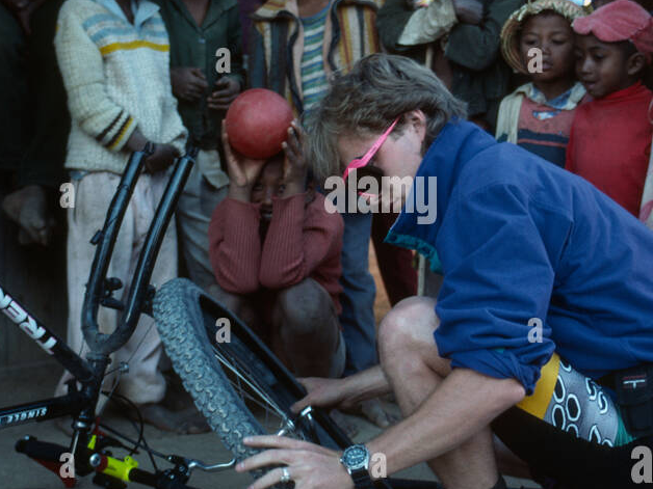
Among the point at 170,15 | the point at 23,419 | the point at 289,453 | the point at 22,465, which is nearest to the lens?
the point at 289,453

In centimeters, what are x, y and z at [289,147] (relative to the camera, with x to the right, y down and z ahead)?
(-12, -31, 359)

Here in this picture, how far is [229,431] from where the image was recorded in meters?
2.36

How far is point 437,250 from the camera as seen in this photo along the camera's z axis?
7.83 feet

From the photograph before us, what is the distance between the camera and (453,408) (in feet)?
7.12

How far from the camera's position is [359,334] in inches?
162

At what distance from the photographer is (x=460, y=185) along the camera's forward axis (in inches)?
90.2

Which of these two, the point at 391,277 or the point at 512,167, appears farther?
the point at 391,277

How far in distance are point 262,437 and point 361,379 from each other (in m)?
0.52

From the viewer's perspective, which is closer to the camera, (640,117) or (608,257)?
(608,257)

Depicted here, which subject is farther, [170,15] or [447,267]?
[170,15]

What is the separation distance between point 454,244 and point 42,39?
7.31ft

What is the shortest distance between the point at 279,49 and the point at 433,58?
578 millimetres

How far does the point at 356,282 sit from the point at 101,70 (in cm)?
118

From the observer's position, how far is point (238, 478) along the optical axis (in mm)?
3374

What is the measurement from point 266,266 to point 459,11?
121cm

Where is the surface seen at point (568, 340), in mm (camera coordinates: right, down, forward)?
(535, 212, 2453)

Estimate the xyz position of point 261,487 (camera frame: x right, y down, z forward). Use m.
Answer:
(-0.13, 0.48, 2.20)

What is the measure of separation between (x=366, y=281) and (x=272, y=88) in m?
0.81

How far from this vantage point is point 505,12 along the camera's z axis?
408 cm

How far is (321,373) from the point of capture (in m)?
3.74

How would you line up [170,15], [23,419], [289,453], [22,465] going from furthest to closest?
[170,15], [22,465], [23,419], [289,453]

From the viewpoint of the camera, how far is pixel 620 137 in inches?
138
